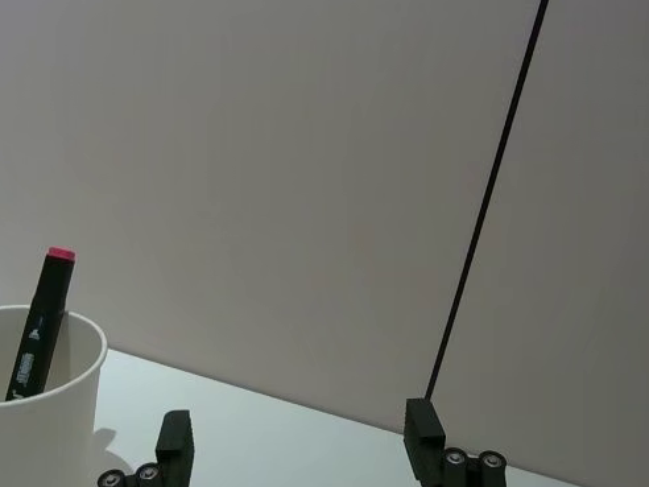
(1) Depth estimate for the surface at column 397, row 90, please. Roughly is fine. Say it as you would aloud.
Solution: thirty-three centimetres
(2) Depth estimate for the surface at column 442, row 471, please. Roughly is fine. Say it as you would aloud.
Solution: fourteen centimetres
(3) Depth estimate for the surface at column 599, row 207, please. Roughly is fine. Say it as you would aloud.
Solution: thirty-two centimetres
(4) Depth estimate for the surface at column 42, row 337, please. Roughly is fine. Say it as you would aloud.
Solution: twenty-six centimetres
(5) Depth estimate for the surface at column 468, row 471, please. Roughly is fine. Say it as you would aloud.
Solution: fourteen centimetres
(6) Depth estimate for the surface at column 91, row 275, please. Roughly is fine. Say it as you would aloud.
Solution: forty-four centimetres
